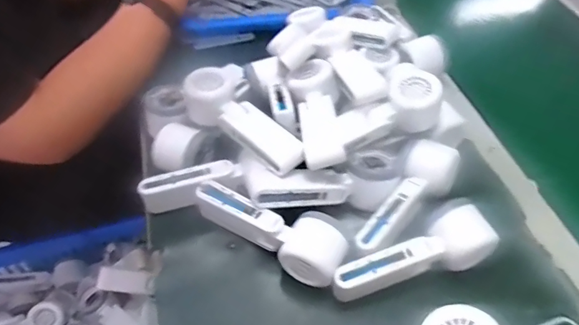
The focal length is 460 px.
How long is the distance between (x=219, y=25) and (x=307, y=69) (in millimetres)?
224

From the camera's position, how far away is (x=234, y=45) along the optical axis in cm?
71.0

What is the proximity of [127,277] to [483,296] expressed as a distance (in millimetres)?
573

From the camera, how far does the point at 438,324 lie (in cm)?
32.5

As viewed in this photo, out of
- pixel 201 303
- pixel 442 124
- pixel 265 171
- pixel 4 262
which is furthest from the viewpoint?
pixel 4 262

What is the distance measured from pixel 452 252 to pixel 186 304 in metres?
0.257

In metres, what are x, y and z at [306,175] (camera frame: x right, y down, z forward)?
(0.018, 0.014, 0.493)

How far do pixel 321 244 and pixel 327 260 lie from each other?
17 millimetres

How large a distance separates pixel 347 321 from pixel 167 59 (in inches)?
17.71

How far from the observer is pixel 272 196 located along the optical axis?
0.462 metres

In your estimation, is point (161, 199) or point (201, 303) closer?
point (201, 303)

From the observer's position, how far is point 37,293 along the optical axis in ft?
2.771

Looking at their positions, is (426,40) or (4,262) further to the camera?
(4,262)

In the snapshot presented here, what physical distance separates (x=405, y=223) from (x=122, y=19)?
0.442 meters

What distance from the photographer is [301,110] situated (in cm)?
51.8

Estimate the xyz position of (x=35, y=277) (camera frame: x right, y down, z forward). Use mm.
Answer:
(-466, 211, 846)

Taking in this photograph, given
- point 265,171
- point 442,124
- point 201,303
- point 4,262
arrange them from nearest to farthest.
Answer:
point 201,303, point 265,171, point 442,124, point 4,262

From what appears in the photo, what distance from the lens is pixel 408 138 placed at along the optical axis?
527 mm

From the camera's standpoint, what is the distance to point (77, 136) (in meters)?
0.633

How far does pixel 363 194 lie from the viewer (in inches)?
19.54

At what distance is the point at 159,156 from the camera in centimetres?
51.8

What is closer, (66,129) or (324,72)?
(324,72)

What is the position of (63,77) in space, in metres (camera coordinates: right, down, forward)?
(-0.278, -0.105, 0.572)
